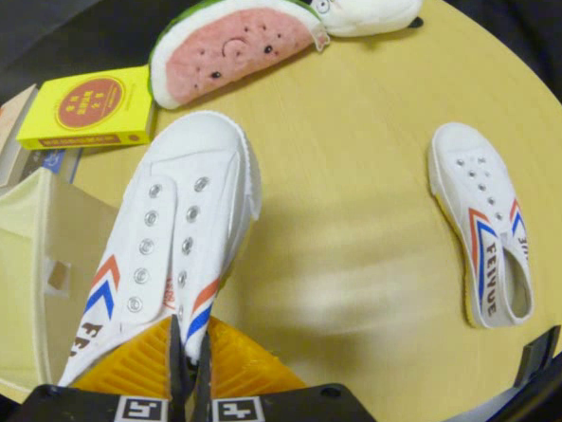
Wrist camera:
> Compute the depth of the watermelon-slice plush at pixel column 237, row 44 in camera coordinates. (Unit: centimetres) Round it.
36
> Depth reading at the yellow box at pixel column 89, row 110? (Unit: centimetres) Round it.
41
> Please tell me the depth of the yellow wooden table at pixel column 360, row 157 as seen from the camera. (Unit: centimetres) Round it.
35
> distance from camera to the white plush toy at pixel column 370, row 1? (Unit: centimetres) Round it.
33
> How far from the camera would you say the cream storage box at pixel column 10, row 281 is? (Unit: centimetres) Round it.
28
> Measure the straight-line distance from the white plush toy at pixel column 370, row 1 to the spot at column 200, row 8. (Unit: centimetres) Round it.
26
